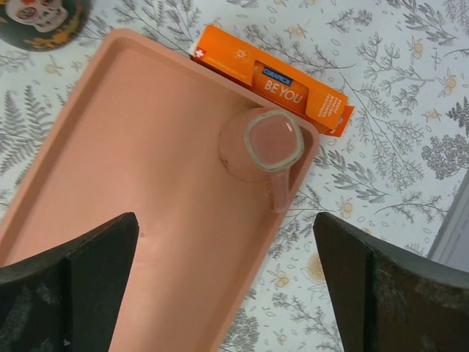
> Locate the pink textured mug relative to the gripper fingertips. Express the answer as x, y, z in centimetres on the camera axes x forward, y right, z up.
(8.5, 2.5, 4.7)
